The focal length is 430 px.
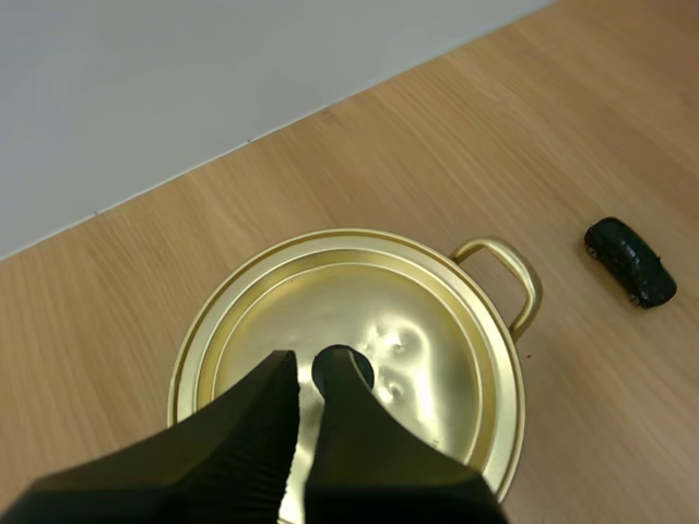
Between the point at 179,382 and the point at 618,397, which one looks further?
the point at 618,397

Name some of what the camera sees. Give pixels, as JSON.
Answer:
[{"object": "knob", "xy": [352, 369]}, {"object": "loop handle", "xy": [512, 277]}]

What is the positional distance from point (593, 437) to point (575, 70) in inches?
12.66

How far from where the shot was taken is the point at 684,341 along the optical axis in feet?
0.914

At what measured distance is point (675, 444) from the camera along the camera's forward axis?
252mm

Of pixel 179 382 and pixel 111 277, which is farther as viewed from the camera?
pixel 111 277

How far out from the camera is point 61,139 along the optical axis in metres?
0.282

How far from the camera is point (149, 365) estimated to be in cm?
28.9

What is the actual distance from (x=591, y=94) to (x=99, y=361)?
1.492ft

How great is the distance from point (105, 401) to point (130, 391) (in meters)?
0.017

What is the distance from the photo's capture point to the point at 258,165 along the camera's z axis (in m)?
0.361

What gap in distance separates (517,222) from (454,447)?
0.190m

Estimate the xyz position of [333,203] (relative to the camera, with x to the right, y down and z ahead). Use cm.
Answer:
(-1.9, -4.6, 34.0)

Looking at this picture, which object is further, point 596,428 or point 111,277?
point 111,277

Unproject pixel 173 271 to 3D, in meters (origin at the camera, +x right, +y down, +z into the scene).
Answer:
(-0.139, 0.008, 0.320)

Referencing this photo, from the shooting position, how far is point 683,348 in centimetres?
27.7

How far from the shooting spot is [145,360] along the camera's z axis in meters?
0.290

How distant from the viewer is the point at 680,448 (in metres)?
0.252
